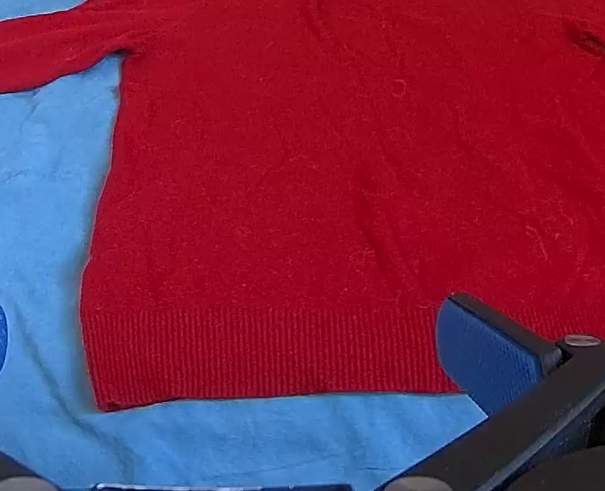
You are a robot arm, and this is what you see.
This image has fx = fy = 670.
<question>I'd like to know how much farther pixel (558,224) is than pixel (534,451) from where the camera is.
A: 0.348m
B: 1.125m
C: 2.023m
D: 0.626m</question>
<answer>A</answer>
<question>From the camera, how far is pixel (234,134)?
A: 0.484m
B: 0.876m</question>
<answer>A</answer>
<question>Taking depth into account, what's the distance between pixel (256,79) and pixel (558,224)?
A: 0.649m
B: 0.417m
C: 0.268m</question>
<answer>C</answer>
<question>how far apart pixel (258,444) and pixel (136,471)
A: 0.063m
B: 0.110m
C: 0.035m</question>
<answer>A</answer>
